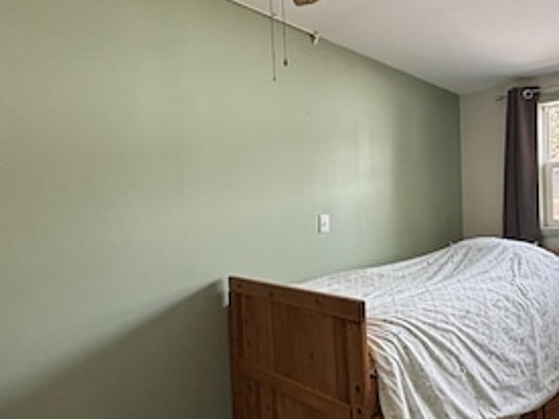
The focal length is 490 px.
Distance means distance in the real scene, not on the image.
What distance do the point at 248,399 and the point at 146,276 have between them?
32.2 inches

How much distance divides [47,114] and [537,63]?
2.90 m

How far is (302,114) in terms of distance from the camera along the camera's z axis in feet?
10.0

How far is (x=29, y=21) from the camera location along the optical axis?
7.45ft

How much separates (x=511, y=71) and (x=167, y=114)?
2371 millimetres

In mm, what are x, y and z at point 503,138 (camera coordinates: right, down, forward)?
(1754, -544, 3551)

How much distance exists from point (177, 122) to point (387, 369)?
1611 mm

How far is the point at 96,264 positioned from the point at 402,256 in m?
2.11

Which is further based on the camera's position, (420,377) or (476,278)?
(476,278)

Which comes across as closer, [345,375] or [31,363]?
[345,375]

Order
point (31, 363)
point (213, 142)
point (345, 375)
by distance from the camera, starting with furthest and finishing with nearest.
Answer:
point (213, 142), point (31, 363), point (345, 375)

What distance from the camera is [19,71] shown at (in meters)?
2.24

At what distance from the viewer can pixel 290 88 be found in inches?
118

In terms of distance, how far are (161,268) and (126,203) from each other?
358 millimetres

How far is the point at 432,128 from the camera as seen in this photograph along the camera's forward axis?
3741 mm

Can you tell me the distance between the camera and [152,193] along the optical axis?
2529 mm

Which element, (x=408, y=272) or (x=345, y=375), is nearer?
(x=345, y=375)

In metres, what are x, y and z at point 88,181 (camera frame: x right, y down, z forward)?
(-0.83, -0.12, 2.37)

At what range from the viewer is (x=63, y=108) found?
7.64 feet

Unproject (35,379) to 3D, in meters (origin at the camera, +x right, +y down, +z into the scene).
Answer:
(-1.00, 0.73, 2.23)

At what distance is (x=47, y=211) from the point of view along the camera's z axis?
2283mm

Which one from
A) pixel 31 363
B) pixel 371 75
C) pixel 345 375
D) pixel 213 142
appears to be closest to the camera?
pixel 345 375

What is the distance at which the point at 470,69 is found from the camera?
11.0 feet
